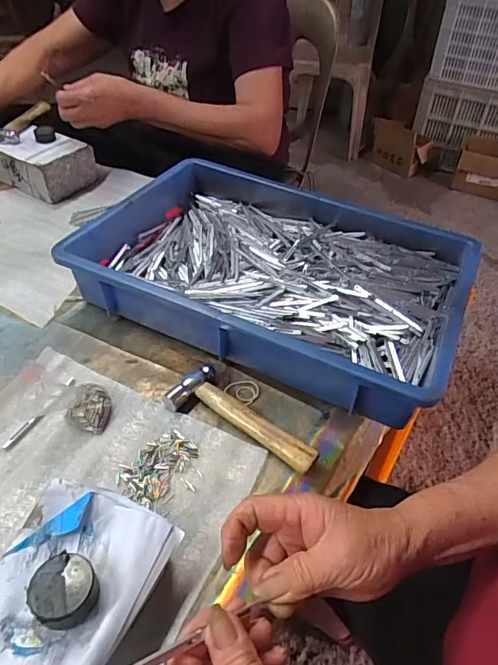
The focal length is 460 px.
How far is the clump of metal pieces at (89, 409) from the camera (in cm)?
44.2
